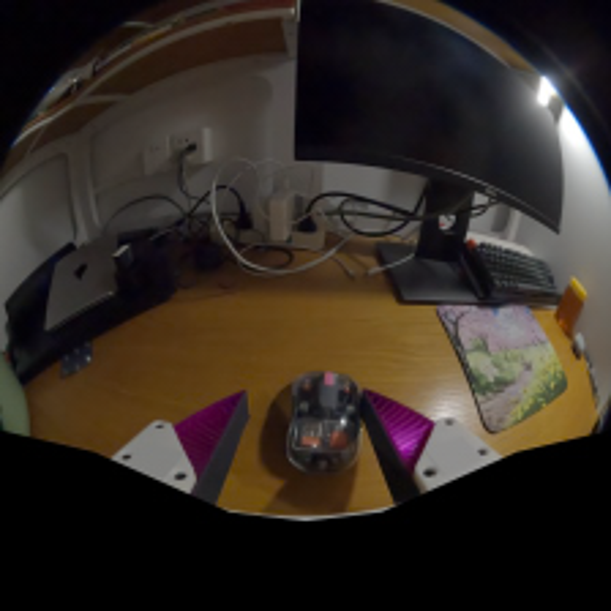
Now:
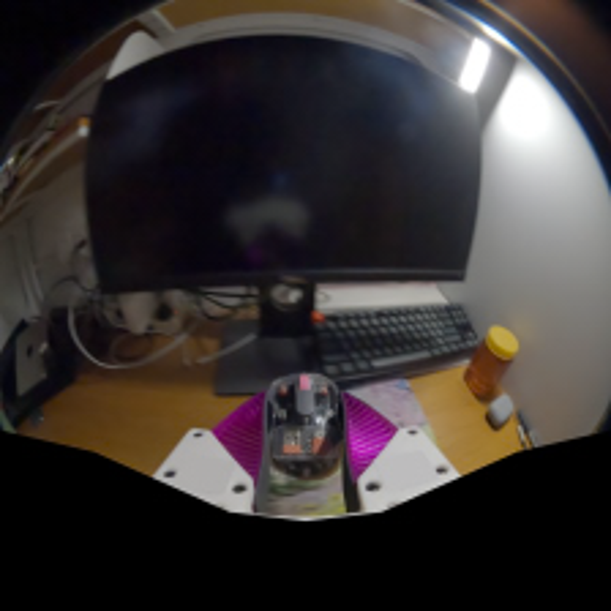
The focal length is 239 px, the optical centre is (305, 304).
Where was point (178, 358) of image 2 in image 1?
[338, 269]
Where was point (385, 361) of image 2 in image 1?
[523, 285]
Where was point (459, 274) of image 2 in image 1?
[555, 225]
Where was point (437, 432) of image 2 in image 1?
[554, 349]
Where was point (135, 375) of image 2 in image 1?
[283, 284]
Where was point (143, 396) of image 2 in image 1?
[307, 305]
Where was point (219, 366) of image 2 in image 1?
[394, 276]
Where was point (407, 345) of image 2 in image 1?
[529, 278]
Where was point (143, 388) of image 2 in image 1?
[303, 296]
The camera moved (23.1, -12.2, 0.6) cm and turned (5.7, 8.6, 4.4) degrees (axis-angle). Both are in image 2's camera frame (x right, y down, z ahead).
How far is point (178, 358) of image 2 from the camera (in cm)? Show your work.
In image 1: (338, 269)
Lens distortion: too large to triangulate
Depth: about 39.7 cm
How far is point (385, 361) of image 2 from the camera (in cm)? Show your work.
In image 1: (523, 285)
Lens distortion: too large to triangulate
Depth: about 35.8 cm
